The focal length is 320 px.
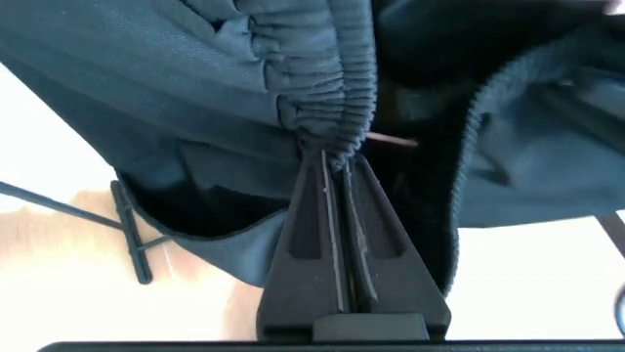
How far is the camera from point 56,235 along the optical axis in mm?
1174

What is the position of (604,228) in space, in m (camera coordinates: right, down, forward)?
(1.170, 0.204, 1.257)

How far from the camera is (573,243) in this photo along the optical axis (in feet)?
4.12

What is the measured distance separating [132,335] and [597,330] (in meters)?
1.62

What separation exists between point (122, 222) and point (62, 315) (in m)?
0.35

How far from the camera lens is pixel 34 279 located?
1122 millimetres

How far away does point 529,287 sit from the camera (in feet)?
3.93

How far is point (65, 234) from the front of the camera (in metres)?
1.18

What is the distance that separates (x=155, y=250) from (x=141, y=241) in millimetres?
66

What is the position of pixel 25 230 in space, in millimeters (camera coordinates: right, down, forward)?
(-1054, 198, 1172)

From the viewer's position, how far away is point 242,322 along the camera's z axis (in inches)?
43.63

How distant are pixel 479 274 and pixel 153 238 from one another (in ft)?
4.06

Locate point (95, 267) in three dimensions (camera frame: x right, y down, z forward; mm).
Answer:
(-776, 327, 1143)

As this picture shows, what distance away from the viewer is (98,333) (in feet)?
3.47

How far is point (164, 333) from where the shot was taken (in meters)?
1.07

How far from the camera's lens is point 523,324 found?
3.776 ft

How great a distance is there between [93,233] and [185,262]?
36.8cm

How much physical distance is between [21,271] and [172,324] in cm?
58.0
